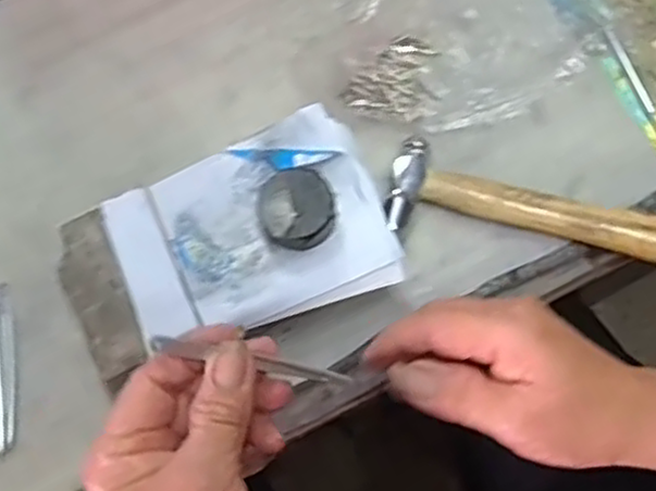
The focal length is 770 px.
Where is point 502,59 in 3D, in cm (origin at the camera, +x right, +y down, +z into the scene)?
(10.6, -11.3, 46.6)

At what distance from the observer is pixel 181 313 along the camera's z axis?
391 millimetres

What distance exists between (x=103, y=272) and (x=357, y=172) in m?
0.141

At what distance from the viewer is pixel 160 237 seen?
1.330 feet

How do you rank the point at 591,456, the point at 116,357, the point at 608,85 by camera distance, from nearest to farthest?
the point at 591,456, the point at 116,357, the point at 608,85

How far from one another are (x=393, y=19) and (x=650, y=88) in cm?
16.1

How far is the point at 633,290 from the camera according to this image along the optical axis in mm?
959

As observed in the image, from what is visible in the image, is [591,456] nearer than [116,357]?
Yes

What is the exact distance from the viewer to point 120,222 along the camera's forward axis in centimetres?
41.0

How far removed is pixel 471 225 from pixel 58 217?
239 mm

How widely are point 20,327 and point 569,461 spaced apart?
0.987 feet

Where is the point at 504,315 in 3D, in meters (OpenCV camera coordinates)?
(0.071, 0.028, 0.311)

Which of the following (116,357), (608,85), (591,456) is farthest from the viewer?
(608,85)

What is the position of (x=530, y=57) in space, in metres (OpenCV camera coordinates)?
(0.122, -0.114, 0.463)

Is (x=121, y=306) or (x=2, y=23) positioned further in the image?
(x=2, y=23)

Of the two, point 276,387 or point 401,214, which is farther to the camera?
point 401,214

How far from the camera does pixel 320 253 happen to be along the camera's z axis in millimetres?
395

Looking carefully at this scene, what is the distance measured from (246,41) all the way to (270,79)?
3.2 centimetres

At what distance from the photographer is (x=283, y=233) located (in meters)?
0.383

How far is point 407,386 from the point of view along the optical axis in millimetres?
321

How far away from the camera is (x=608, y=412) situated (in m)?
0.304

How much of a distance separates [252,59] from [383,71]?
81 millimetres

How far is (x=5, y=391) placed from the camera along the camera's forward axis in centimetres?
42.7
